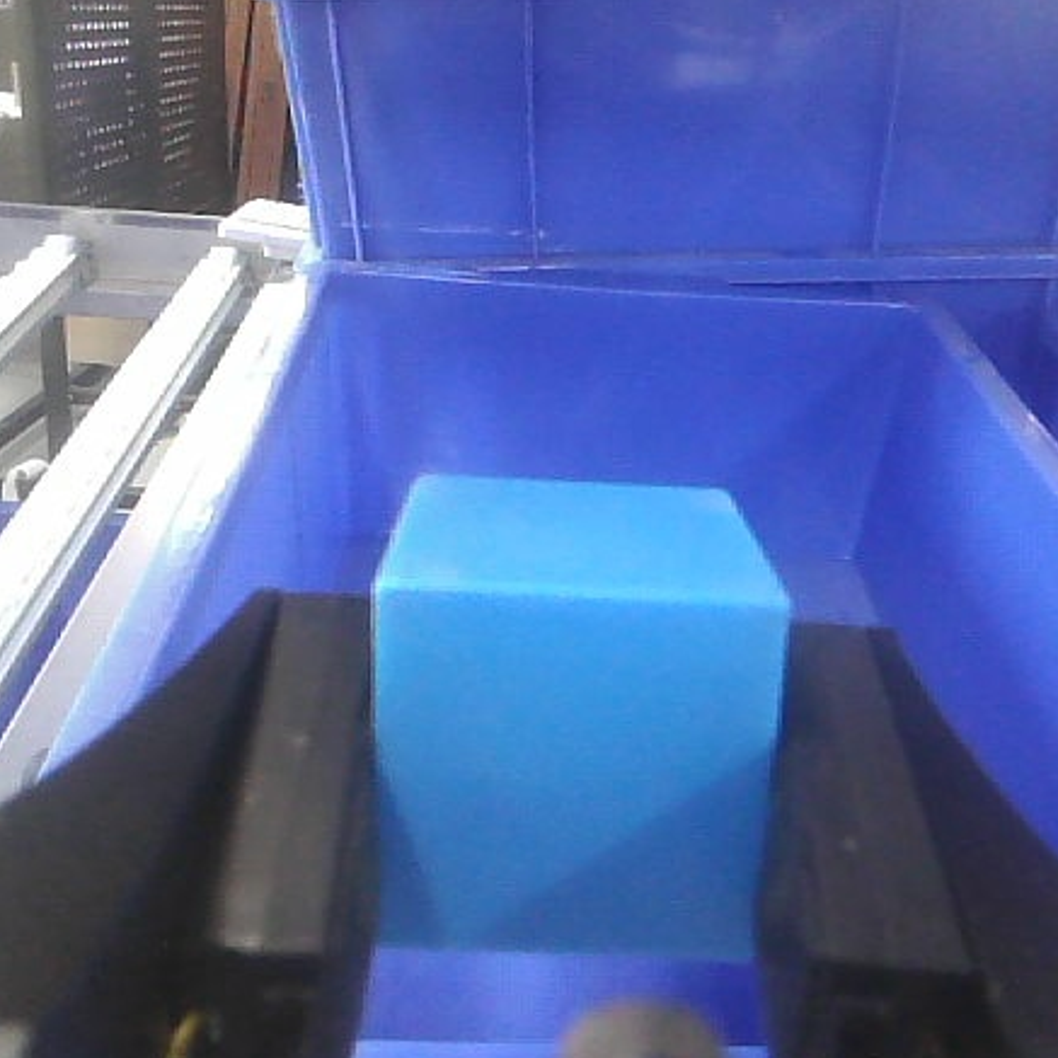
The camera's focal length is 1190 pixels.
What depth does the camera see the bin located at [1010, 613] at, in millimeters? Roughly 510 mm from the viewpoint.
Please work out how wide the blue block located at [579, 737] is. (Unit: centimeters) I'd estimate 3.4 cm.
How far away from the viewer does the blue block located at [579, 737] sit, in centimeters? It's 10.2 cm away.
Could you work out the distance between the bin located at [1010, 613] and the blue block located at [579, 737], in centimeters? Best guess: 45.4 cm.
